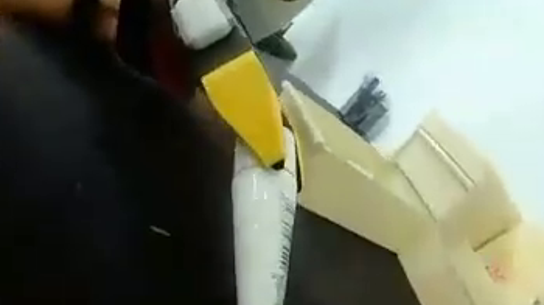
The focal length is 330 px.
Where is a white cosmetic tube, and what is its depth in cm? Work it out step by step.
Location: (265, 237)
Edge pixels: (235, 275), (286, 275)
Size in the image = 286 - 235 = 51 px
Physical size ≈ 1.9 cm
Depth = focal length · physical size / size in the image = 330 · 1.9 / 51 = 12.3 cm
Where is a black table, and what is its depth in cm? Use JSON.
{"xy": [0, 268], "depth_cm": 8.5}
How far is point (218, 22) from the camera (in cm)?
14.1
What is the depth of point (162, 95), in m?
0.26
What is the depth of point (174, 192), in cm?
18.4
